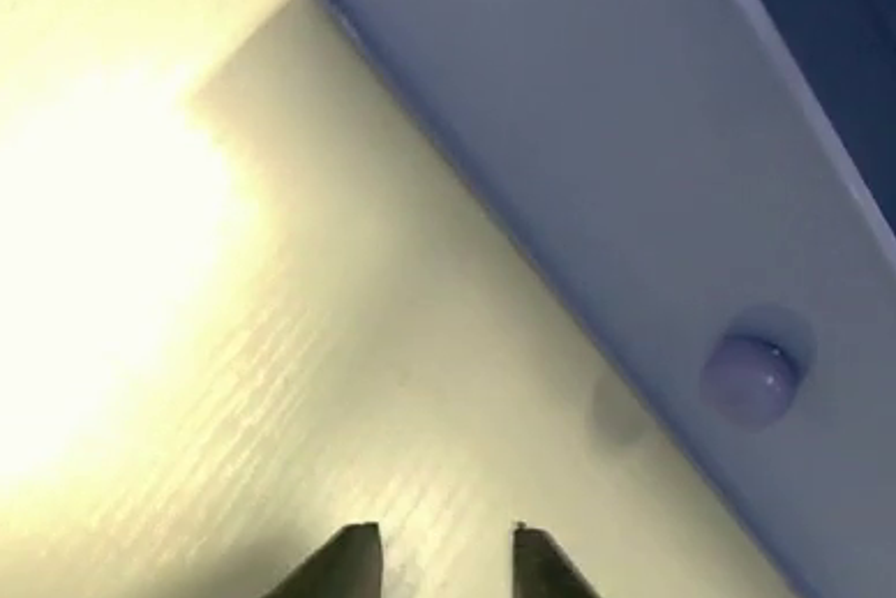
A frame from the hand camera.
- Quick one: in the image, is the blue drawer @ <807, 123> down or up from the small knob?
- up
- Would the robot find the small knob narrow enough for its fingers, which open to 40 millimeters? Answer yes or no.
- yes
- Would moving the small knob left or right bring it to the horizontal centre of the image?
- left
